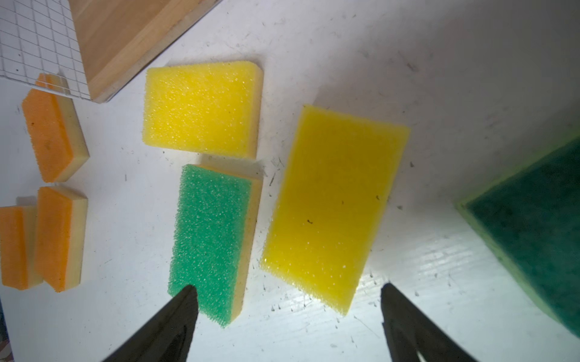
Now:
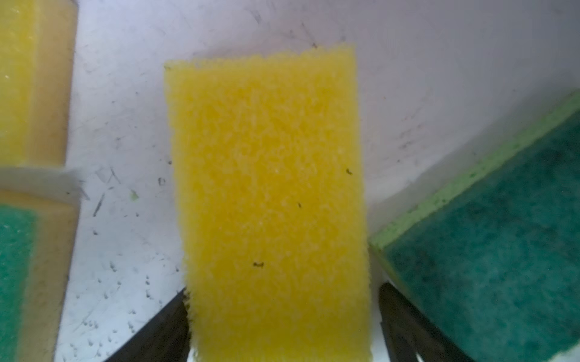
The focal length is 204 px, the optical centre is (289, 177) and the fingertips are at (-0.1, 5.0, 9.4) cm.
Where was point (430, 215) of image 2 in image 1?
[508, 179]
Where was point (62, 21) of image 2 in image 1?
[259, 82]
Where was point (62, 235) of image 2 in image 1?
[257, 195]
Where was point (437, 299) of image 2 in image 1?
[516, 239]
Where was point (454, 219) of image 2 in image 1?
[529, 179]
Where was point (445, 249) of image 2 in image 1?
[523, 202]
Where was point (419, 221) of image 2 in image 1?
[498, 184]
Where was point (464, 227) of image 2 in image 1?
[539, 184]
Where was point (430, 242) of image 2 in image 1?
[507, 196]
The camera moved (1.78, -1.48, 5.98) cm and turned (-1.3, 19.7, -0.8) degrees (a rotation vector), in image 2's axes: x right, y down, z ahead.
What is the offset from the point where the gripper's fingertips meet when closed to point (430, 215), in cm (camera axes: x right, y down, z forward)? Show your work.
In image 1: (508, 179)
Lens distortion: small
Corrected for the turn = (508, 179) rotated by (1.3, -19.7, 0.8) degrees = (394, 176)
Disparity in y = 176 − 215 = -39 px
Pixels from centre = 176 − 177 = -1 px
Depth = (focal length × move down − pixels from centre × move ahead) ÷ disparity = (204 × (-1.48) − (-1) × 5.98) ÷ (-39) = (-301.92 − (-5.98)) ÷ (-39) = -295.94 ÷ (-39) = 7.6 cm
Right of the camera = (x − centre x) × depth ÷ focal length = (430 − 289) × 7.6 ÷ 204 = 5.3 cm
Down from the camera = (y − centre y) × depth ÷ focal length = (215 − 177) × 7.6 ÷ 204 = 1.4 cm
Offset = (right, down, depth) − fingertips = (5.3, 1.4, 7.6) − (-0.1, 5.0, 9.4) = (5.4, -3.6, -1.8) cm
Would closing now pinch that exact spot? no
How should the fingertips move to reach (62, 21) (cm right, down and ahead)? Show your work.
In image 1: (259, 82)
Lens distortion: small
Corrected for the turn = (259, 82) rotated by (1.3, -19.7, 0.8) degrees = (181, 63)
Disparity in x = 181 − 62 = 119 px
Pixels from centre = 181 − 289 = -108 px
Depth = (focal length × move right − pixels from centre × move ahead) ÷ disparity = (204 × 1.78 − (-108) × 5.98) ÷ 119 = (363.12 − (-645.84)) ÷ 119 = 1008.96 ÷ 119 = 8.5 cm
Right of the camera ≈ -9.5 cm
Down from the camera ≈ -6.1 cm
Offset = (right, down, depth) − fingertips = (-9.5, -6.1, 8.5) − (-0.1, 5.0, 9.4) = (-9.4, -11.1, -0.9) cm
Would closing now pinch that exact spot? no
